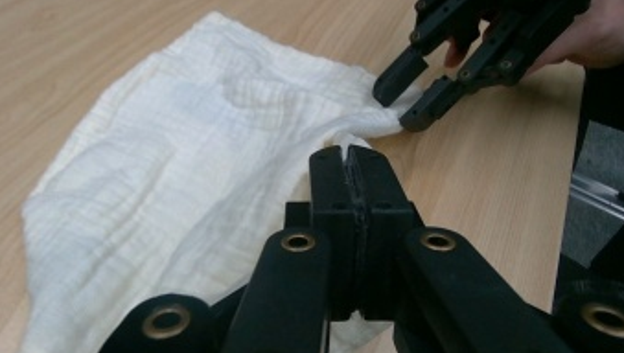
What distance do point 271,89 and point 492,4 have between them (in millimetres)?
155

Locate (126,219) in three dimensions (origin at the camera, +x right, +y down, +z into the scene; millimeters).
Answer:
(-102, 24, 220)

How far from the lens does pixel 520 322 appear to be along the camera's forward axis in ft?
0.180

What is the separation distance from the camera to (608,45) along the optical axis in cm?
25.5

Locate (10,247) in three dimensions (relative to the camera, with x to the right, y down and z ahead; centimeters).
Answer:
(-16.0, 3.8, 21.1)

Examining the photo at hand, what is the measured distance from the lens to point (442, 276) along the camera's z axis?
2.56 inches

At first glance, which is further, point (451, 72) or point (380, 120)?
point (451, 72)

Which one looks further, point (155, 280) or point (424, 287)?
point (155, 280)

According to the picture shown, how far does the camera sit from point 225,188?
0.243 m

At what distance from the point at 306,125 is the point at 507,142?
15.6 centimetres

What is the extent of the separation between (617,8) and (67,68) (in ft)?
1.222

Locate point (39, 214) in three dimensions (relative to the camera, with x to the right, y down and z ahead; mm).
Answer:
(-147, 20, 215)

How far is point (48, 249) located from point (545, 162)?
0.325 meters

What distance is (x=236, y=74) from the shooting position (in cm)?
30.2

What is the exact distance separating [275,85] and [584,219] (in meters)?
1.228

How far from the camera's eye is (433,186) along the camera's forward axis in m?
0.268

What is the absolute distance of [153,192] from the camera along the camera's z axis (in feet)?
0.771

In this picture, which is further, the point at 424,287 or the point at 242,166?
the point at 242,166

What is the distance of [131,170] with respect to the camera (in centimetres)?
23.8

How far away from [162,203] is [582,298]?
0.701 ft

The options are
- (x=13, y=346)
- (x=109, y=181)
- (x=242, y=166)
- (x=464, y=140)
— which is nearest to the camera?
(x=13, y=346)

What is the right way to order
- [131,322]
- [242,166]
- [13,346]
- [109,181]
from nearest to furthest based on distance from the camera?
[131,322] → [13,346] → [109,181] → [242,166]

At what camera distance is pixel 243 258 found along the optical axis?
0.191 metres
